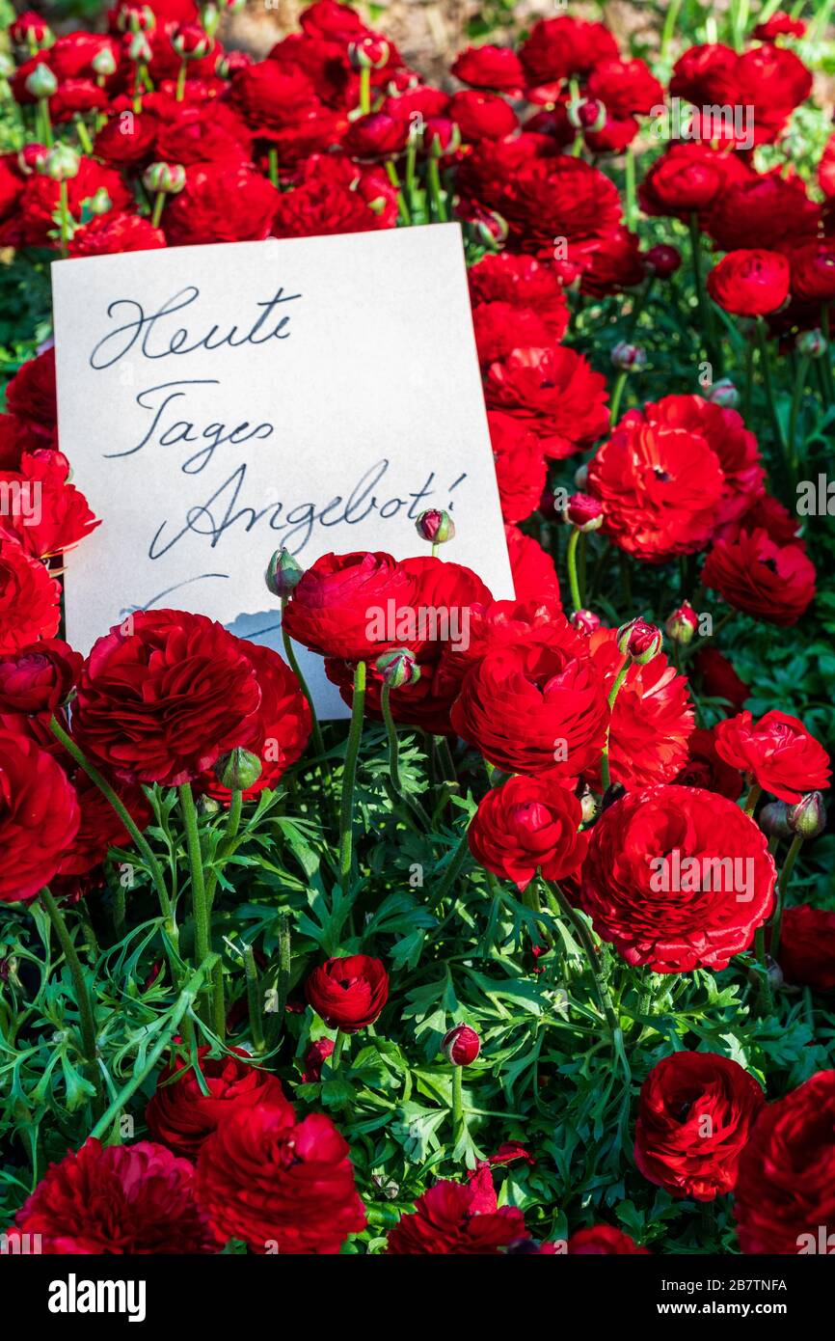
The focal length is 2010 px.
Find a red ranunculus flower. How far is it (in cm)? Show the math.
Position in the image: (119, 1204)
Edges: (27, 1202), (202, 1207)
Apparent size = √((202 − 27)² + (1207 − 1202)²) = 175 px
True size ≈ 6.2 cm
Distance = focal length × true size / apparent size = 2010 × 6.2 / 175 = 71.2 cm
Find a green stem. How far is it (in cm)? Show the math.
Position in the image: (199, 892)
Edges: (185, 782), (220, 1037)
Apparent size = √((220 − 185)² + (1037 − 782)²) = 257 px
True size ≈ 10.3 cm
Distance = focal length × true size / apparent size = 2010 × 10.3 / 257 = 80.6 cm
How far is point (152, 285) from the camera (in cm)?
106.1
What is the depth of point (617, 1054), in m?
0.841
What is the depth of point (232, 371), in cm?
104.1
